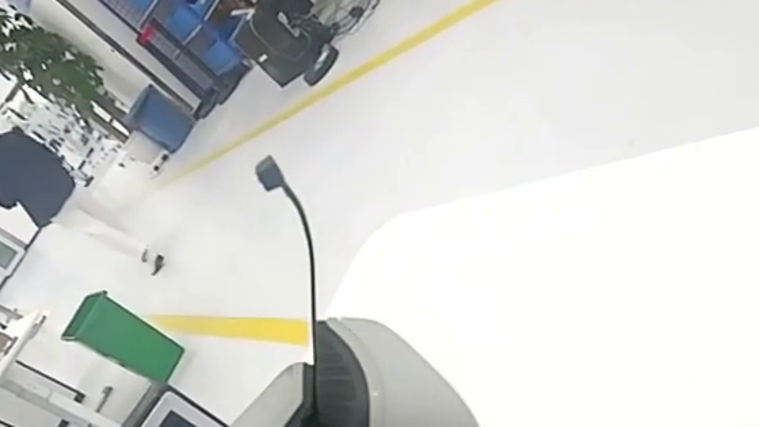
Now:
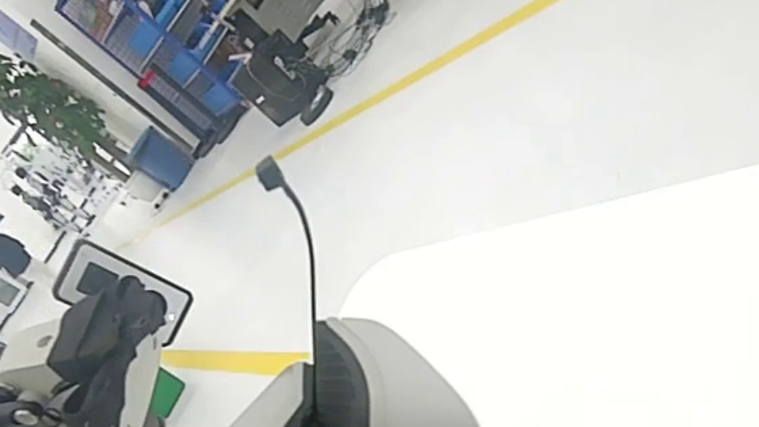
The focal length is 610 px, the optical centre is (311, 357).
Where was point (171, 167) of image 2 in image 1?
[171, 128]
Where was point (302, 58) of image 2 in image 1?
[307, 15]
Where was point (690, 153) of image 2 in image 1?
[708, 119]
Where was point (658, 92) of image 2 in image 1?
[676, 54]
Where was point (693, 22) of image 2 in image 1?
out of view
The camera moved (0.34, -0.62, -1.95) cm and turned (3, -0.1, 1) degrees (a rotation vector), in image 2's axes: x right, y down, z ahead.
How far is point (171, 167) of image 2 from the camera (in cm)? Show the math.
Same point in image 1: (171, 128)
Lens distortion: small
With the camera's turn undone = (171, 128) rotated by (-3, 0.1, -1) degrees = (171, 166)
Disparity in y = 166 - 167 = -1 px, too small to triangulate
Depth ≈ 519.0 cm
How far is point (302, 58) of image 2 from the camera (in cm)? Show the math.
Same point in image 1: (307, 15)
Lens distortion: small
With the camera's turn undone = (307, 15) rotated by (-3, 0.1, -1) degrees = (303, 56)
Disparity in y = 56 - 58 = -2 px, too small to triangulate
Depth ≈ 372.9 cm
